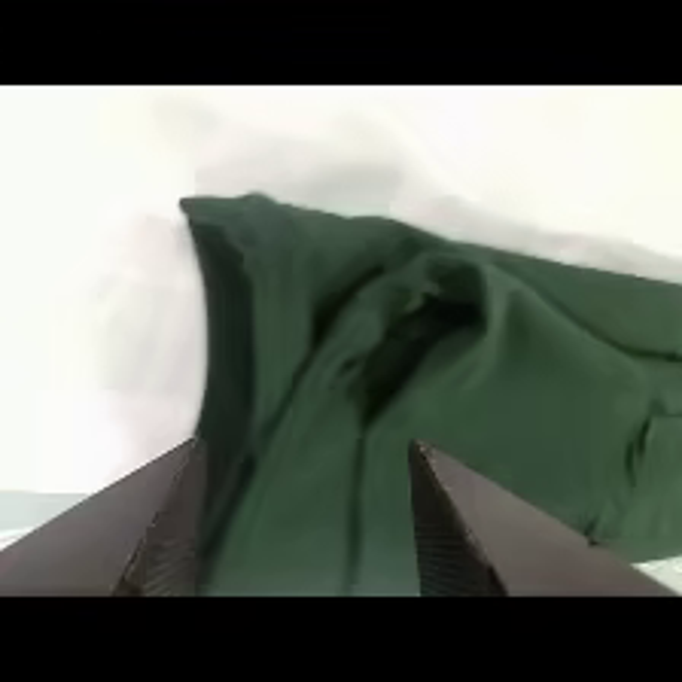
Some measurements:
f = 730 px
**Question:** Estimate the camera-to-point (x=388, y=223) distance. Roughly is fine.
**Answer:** ~28cm

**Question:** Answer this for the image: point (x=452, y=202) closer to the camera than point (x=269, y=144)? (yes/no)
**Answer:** No

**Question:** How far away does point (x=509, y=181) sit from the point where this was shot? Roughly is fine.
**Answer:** ~32cm

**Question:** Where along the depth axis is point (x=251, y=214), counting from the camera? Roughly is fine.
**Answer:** ~25cm

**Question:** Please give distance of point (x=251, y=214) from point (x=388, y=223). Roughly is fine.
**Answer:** ~6cm

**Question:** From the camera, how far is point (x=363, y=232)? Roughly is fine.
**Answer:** ~28cm

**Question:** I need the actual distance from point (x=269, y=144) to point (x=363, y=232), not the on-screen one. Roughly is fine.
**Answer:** ~5cm

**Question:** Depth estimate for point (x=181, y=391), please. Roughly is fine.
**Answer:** ~27cm

